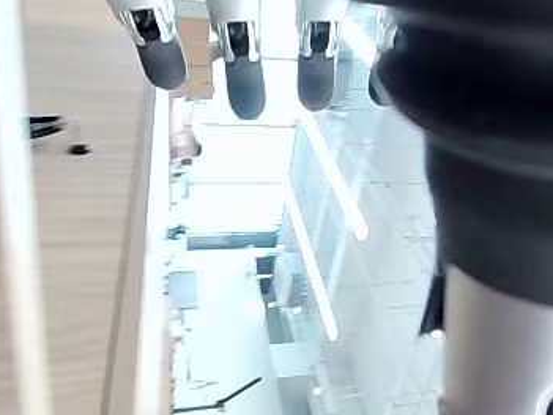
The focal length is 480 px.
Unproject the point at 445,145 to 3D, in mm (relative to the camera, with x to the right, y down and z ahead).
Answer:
(28, -10, 78)

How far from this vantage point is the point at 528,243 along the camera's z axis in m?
0.080

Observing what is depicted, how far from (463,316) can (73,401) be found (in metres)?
0.233

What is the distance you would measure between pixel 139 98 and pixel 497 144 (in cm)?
53.6

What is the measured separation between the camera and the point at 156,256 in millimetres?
388

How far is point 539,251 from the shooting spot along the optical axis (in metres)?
0.080

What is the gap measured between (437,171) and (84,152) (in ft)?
1.424

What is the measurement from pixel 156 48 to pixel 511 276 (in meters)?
0.124

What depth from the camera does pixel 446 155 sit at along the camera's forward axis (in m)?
0.081

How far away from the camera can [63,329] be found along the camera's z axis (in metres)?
0.298

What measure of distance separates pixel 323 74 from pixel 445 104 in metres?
0.105

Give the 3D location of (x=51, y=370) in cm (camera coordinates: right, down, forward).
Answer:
(-12.5, 9.0, 27.6)

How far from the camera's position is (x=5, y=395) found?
108mm

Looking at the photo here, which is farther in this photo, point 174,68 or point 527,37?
point 174,68

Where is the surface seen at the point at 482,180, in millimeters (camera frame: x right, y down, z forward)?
(34, -4, 77)

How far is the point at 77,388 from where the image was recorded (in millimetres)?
270

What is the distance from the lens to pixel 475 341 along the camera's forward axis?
0.103 meters

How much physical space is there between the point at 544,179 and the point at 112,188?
388 millimetres

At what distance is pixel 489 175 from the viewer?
0.247 feet
